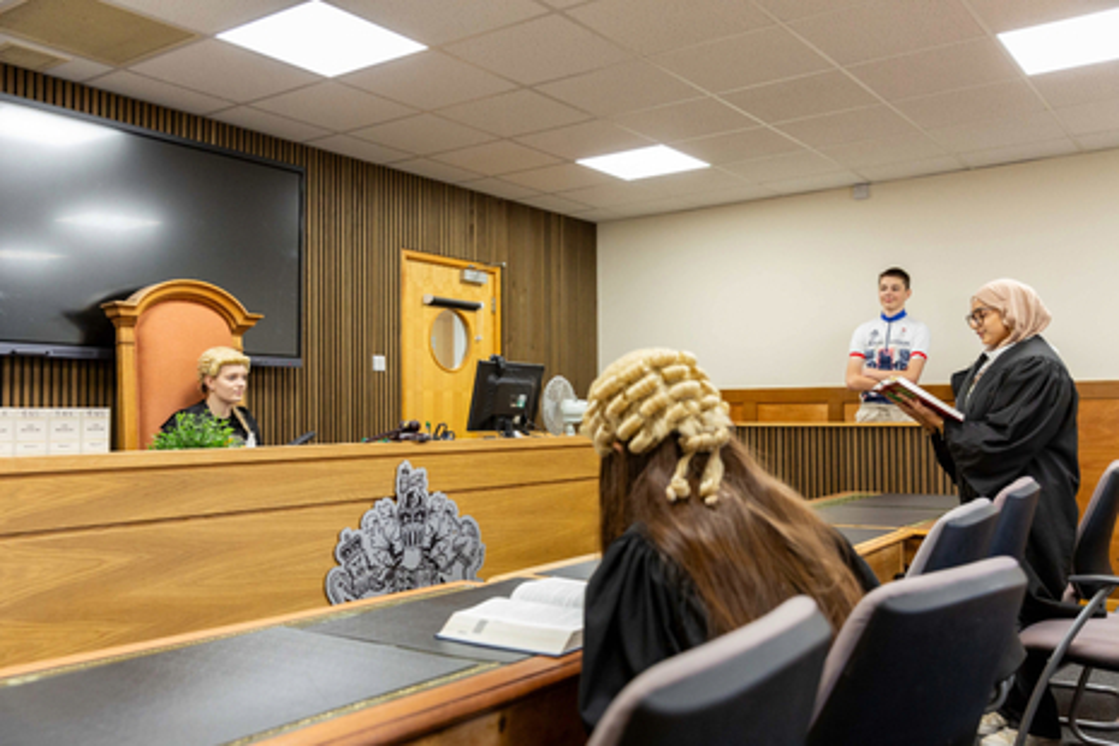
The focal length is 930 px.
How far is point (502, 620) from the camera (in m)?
1.523
